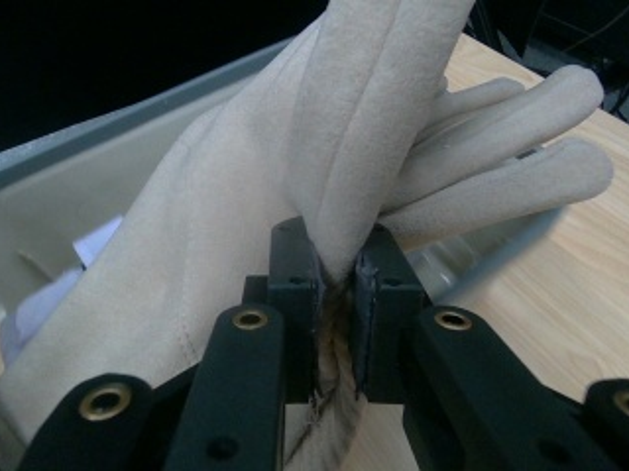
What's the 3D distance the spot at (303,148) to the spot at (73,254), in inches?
Around 9.0 in, point to point.
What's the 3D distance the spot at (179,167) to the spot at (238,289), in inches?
Around 1.8 in, point to point.
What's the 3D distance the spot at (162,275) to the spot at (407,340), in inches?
Around 2.6 in, point to point.
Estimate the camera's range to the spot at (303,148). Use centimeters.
It's roughly 9.4 cm from the lens.
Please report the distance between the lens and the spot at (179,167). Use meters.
Depth: 0.127 m.
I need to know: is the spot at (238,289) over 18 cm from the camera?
Nope.
